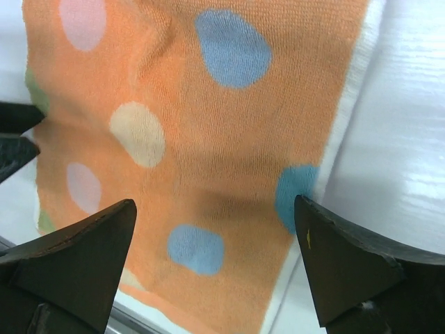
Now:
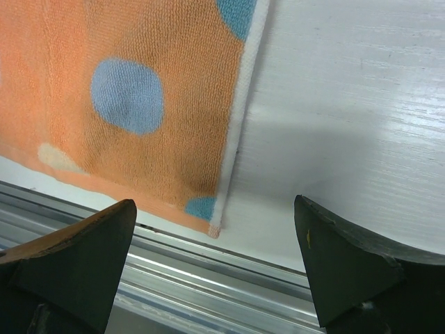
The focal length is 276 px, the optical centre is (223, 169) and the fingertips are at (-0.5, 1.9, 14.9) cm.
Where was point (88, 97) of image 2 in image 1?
[165, 244]
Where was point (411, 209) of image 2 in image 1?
out of view
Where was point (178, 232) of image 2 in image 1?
out of view
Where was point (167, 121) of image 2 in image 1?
[224, 272]
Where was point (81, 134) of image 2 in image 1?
[152, 267]
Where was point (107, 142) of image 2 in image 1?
[170, 274]
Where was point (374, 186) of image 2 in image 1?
out of view
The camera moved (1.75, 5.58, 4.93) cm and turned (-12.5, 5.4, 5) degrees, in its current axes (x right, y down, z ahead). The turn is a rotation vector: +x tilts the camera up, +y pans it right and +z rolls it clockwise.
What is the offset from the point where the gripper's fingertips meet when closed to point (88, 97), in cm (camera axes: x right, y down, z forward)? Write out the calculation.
In image 1: (165, 244)
Lens distortion: small
Corrected for the turn = (165, 244) rotated by (12.5, -5.4, -5) degrees = (144, 189)
Disparity in y = 189 - 97 = 92 px
Pixels from centre = 189 - 169 = 20 px
Depth = (focal length × move down - pixels from centre × move ahead) / disparity = (276 × 5.58 - 20 × 4.93) / 92 = (1540.08 - 98.6) / 92 = 1441.48 / 92 = 15.7 cm
Right of the camera = (x - centre x) × depth / focal length = (88 - 223) × 15.7 / 276 = -7.7 cm
Down from the camera = (y - centre y) × depth / focal length = (97 - 169) × 15.7 / 276 = -4.1 cm
From the fingertips = (right, down, depth) - fingertips = (-7.7, -4.1, 15.7) - (-0.5, 1.9, 14.9) = (-7.2, -6.0, 0.8) cm
Between the fingers? no
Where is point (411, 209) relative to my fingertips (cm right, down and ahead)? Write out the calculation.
In image 1: out of view, so can't triangulate
Depth ≈ 13.6 cm
Right of the camera = (x - centre x) × depth / focal length = (411 - 223) × 13.6 / 276 = 9.3 cm
Down from the camera = (y - centre y) × depth / focal length = (209 - 169) × 13.6 / 276 = 2.0 cm
From the fingertips = (right, down, depth) - fingertips = (9.3, 2.0, 13.6) - (-0.5, 1.9, 14.9) = (9.8, 0.1, -1.3) cm
Between the fingers? no
